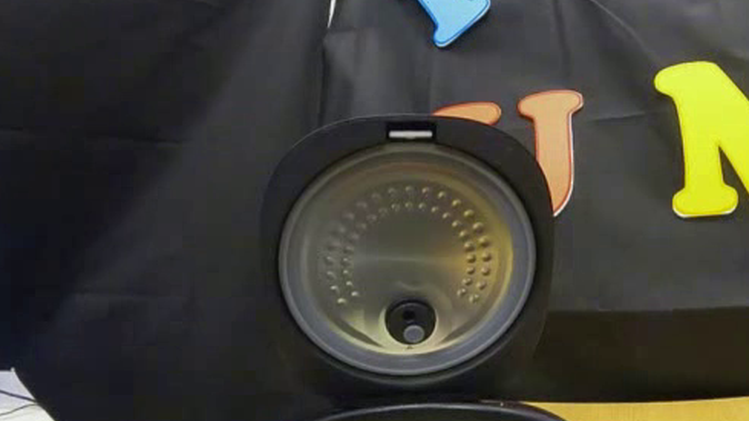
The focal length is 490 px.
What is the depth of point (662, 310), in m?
0.687
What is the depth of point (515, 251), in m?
0.342
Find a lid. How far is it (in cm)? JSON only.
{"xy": [403, 199], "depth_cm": 33.4}
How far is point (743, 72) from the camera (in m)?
0.610
